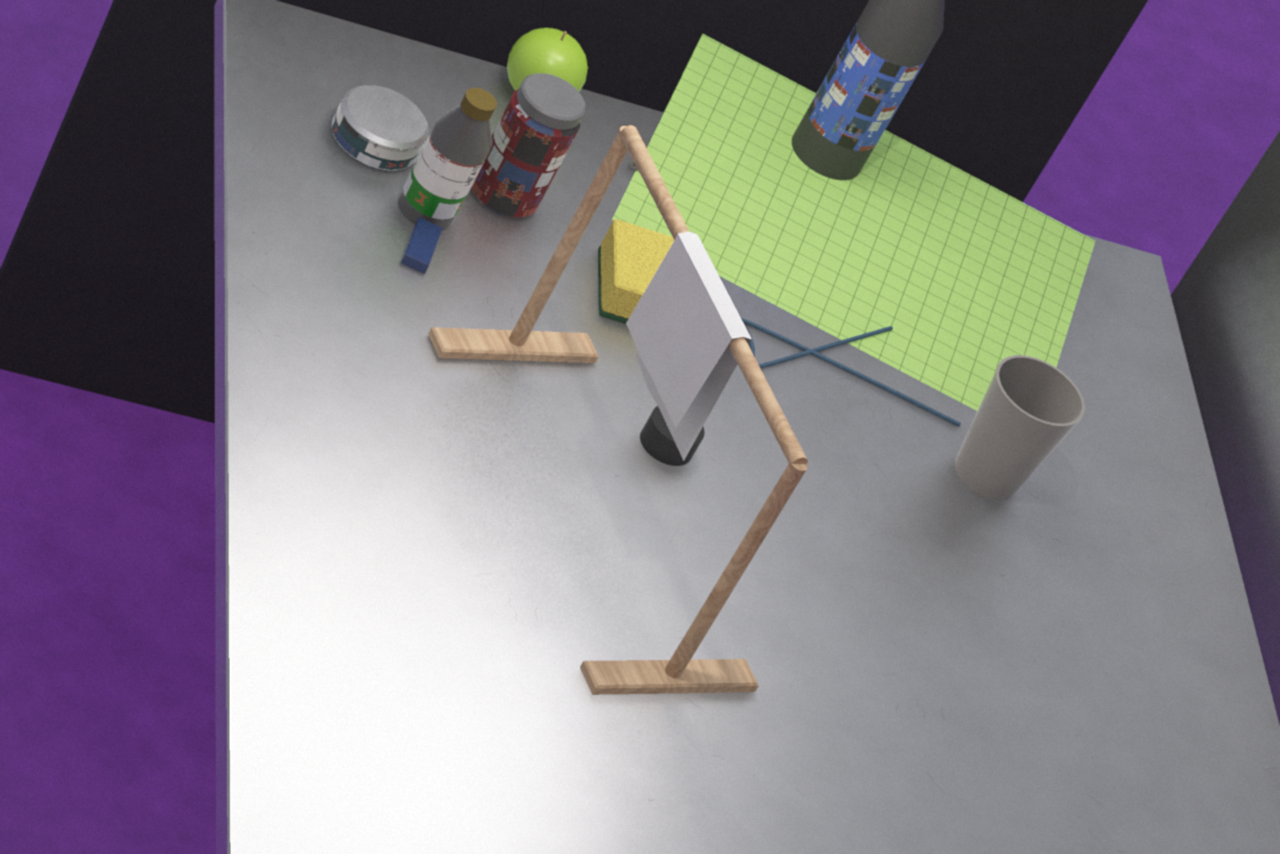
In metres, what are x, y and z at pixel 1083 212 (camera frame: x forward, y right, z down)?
(5.830, 0.616, -0.298)

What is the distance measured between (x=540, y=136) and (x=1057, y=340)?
599 mm

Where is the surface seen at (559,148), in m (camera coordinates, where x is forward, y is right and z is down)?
(3.805, -0.073, -0.253)

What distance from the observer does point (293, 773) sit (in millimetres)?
3239

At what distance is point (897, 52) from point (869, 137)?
108 millimetres

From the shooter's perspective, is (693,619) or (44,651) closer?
(693,619)

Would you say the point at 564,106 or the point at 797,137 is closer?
the point at 564,106

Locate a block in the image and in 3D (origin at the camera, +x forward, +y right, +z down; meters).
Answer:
(421, 245), at (3.754, -0.195, -0.162)

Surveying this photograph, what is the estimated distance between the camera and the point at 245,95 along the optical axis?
382.8 cm

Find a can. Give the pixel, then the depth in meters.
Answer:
[380, 128], 3.815 meters

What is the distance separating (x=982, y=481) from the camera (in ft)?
12.587

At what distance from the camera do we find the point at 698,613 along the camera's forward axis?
344.0cm

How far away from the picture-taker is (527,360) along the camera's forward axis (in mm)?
3715

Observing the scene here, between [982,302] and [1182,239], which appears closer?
[982,302]

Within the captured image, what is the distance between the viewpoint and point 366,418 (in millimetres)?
3574

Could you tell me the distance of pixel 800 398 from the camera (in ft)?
12.604

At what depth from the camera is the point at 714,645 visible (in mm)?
3548

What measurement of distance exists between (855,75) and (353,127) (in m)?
0.528

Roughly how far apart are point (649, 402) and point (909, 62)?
0.497 metres
